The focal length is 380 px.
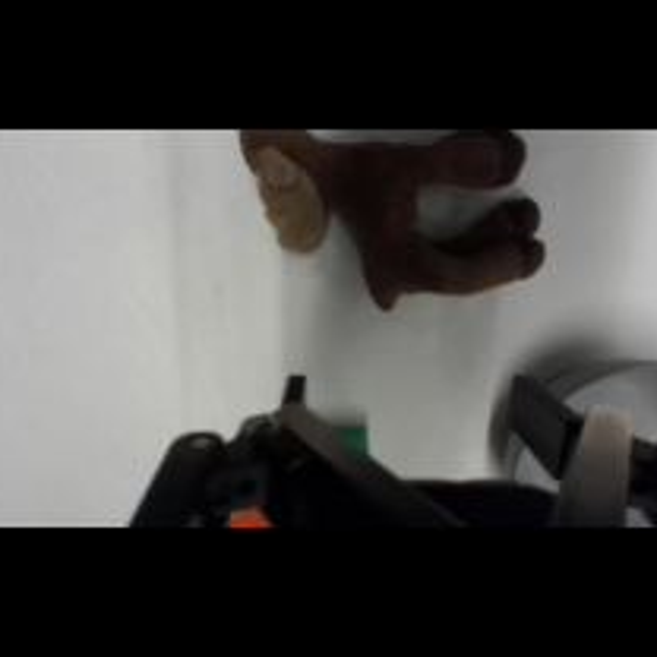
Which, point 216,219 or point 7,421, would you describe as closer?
point 216,219

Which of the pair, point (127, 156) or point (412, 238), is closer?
point (412, 238)

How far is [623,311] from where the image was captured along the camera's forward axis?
29.0cm

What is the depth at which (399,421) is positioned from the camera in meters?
0.319

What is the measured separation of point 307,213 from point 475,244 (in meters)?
0.119

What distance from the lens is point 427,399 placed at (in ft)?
1.028

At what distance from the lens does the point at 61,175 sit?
0.293 meters

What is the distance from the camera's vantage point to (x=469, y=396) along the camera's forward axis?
1.020 feet

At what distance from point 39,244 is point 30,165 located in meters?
0.058

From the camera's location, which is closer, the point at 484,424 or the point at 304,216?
the point at 304,216

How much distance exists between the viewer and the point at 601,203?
276 millimetres

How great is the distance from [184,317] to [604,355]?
0.335 metres

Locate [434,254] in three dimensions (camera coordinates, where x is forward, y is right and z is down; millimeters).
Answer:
(247, 68, -48)

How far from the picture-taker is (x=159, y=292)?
1.010ft

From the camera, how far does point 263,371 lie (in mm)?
316

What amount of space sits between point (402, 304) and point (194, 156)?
0.629 ft

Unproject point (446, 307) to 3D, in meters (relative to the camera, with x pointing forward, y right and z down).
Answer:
(0.297, 0.092, -0.016)

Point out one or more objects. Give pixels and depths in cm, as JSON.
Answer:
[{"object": "deer", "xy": [405, 213], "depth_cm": 24.3}, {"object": "grey bowl", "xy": [611, 390], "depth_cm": 30.0}]
